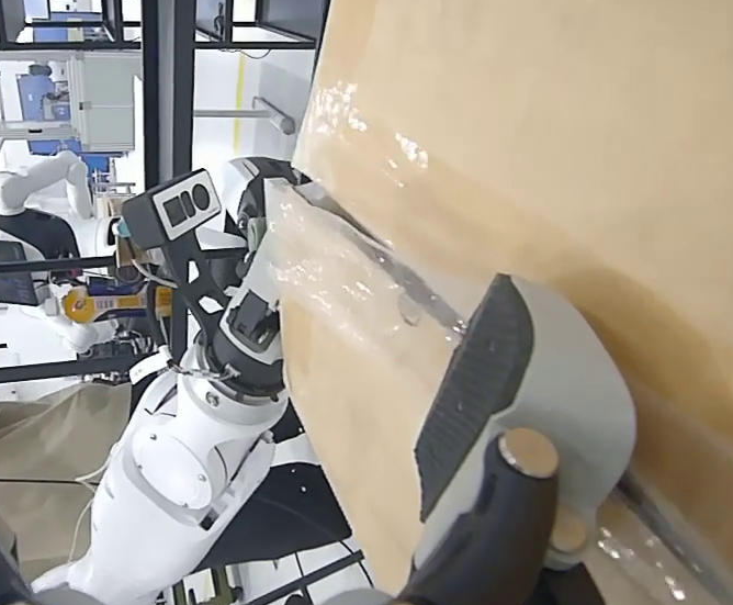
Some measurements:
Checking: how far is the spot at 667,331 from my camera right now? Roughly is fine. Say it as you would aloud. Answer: ten centimetres
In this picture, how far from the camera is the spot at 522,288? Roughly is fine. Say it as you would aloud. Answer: ten centimetres
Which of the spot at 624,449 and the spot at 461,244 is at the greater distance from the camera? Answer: the spot at 461,244
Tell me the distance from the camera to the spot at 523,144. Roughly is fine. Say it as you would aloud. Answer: twelve centimetres
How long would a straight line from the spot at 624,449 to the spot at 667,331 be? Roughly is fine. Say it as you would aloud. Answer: three centimetres
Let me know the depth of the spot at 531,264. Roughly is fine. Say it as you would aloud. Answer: twelve centimetres
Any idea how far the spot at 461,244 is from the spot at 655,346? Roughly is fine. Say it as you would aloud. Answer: five centimetres
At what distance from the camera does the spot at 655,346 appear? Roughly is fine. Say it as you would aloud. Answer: ten centimetres
